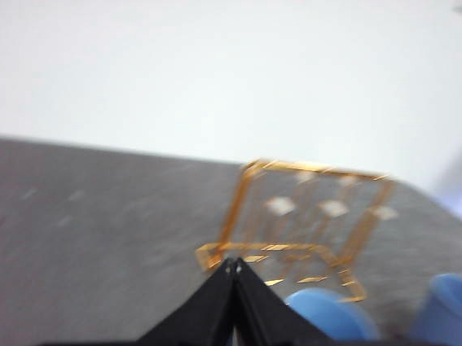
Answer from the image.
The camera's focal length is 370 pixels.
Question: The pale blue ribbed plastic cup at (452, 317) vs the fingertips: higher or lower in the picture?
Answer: Lower.

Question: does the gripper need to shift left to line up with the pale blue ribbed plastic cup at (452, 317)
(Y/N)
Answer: N.

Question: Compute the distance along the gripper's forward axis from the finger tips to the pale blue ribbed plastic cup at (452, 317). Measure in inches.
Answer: 9.1in.

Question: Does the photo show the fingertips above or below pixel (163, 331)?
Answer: Above.

